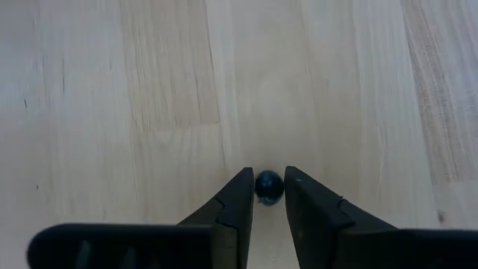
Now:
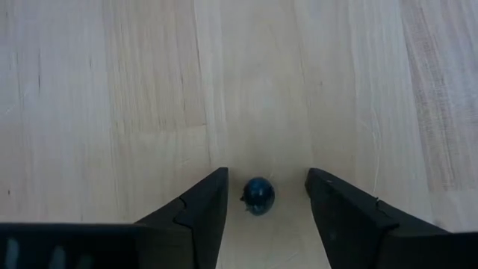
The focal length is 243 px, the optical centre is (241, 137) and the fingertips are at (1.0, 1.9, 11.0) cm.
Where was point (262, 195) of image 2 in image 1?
[272, 187]
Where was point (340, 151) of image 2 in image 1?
[346, 147]
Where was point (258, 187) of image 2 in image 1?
[267, 179]
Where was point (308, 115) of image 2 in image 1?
[316, 113]
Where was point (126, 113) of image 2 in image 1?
[144, 112]
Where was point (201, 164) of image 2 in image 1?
[215, 161]
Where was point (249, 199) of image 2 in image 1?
[259, 191]
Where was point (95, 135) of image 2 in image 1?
[116, 134]
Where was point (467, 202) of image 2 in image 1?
[467, 193]
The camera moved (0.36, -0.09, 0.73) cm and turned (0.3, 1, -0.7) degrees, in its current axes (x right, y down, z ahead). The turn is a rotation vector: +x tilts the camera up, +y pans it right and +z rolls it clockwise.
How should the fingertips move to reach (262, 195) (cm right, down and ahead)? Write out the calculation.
Same point in image 1: (272, 187)
Lens distortion: small
Without the rotation = (272, 187) rotated by (-0.3, -1, 0.7) degrees = (267, 189)
Disparity in y = 189 - 195 = -6 px, too small to triangulate
Depth ~ 10.5 cm
Right of the camera = (x - centre x) * depth / focal length = (262 - 241) * 10.5 / 243 = 0.9 cm
Down from the camera = (y - centre y) * depth / focal length = (195 - 137) * 10.5 / 243 = 2.5 cm
Offset = (right, down, depth) - fingertips = (0.9, 2.5, 10.5) - (1.0, 1.9, 11.0) = (-0.1, 0.6, -0.5) cm
Between the fingers? yes
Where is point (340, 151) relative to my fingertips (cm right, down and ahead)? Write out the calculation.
Same point in image 1: (346, 147)
Lens distortion: small
Without the rotation = (346, 147) rotated by (-0.3, -1, 0.7) degrees = (341, 149)
Disparity in y = 149 - 151 = -2 px, too small to triangulate
Depth ~ 11.2 cm
Right of the camera = (x - centre x) * depth / focal length = (340 - 241) * 11.2 / 243 = 4.6 cm
Down from the camera = (y - centre y) * depth / focal length = (151 - 137) * 11.2 / 243 = 0.6 cm
Offset = (right, down, depth) - fingertips = (4.6, 0.6, 11.2) - (1.0, 1.9, 11.0) = (3.6, -1.3, 0.2) cm
Between the fingers? maybe
